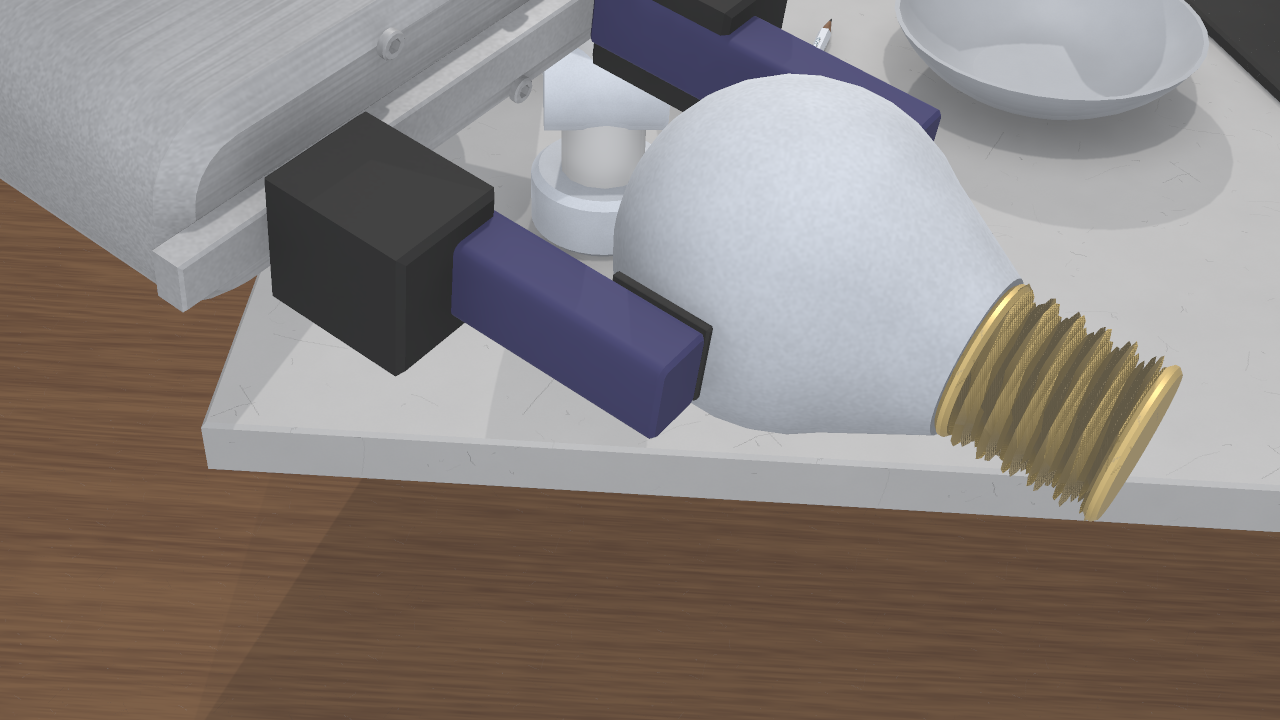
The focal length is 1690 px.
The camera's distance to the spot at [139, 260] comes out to 10 inches.
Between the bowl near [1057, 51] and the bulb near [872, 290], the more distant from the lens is the bowl.
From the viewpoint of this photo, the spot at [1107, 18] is 42 inches away.
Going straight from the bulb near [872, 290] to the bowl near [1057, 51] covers 35 inches.
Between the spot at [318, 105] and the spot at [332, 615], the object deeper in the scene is the spot at [332, 615].
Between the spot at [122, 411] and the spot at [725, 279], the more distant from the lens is the spot at [122, 411].
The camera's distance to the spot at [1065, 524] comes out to 74 inches.
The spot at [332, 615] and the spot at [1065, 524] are 32 inches apart.
